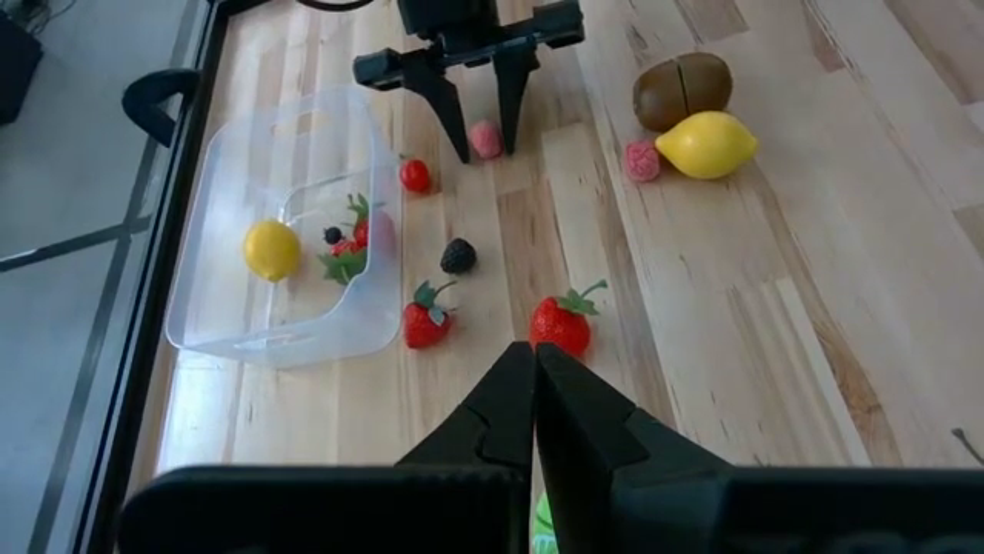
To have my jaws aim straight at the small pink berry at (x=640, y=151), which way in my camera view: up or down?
up
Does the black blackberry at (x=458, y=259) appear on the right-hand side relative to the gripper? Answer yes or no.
no
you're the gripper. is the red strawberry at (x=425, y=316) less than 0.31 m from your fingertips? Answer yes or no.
yes
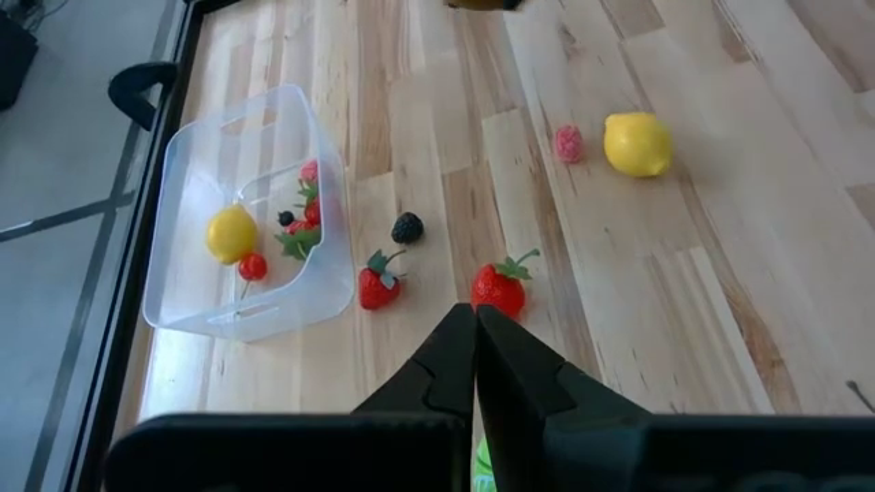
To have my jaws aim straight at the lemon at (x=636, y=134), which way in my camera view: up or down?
up
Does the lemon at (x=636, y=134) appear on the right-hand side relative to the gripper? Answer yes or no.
yes
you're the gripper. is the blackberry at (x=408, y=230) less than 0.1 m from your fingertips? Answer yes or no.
no
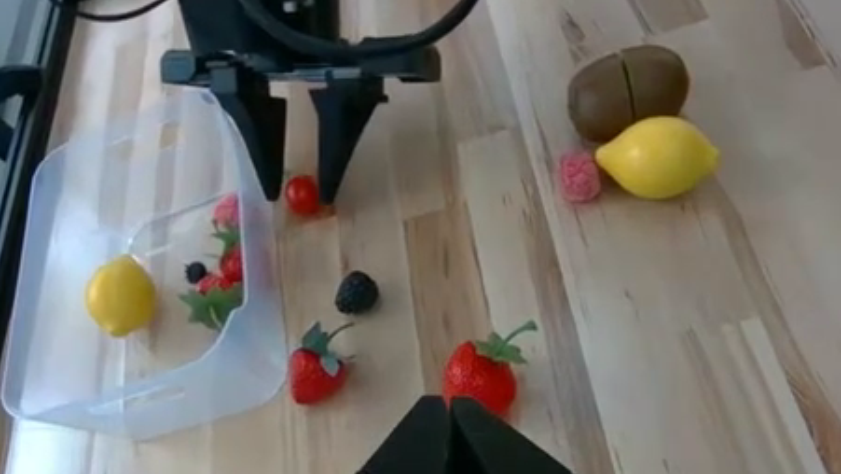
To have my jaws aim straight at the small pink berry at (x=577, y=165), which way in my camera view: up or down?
up
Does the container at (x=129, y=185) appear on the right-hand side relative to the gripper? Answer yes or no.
no
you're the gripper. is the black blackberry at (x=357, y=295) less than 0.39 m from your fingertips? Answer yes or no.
yes
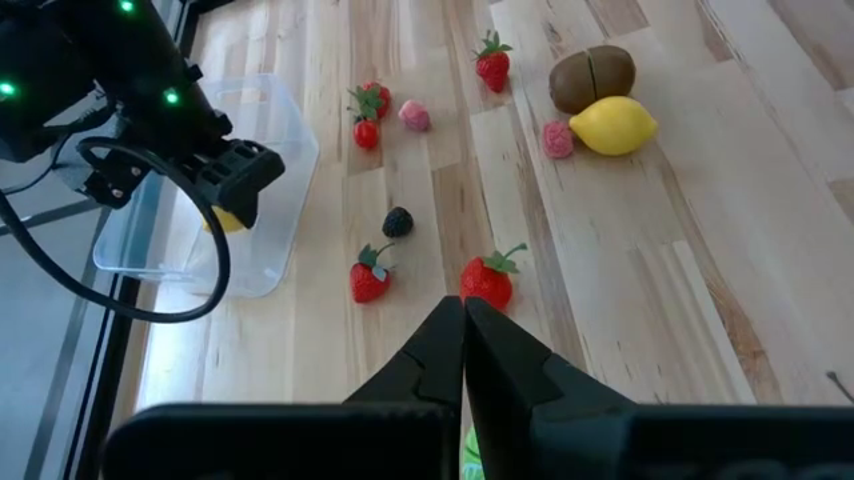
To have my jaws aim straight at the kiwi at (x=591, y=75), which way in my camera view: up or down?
up
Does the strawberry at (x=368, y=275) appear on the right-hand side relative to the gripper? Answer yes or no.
no
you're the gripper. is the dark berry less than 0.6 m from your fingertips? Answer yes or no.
yes
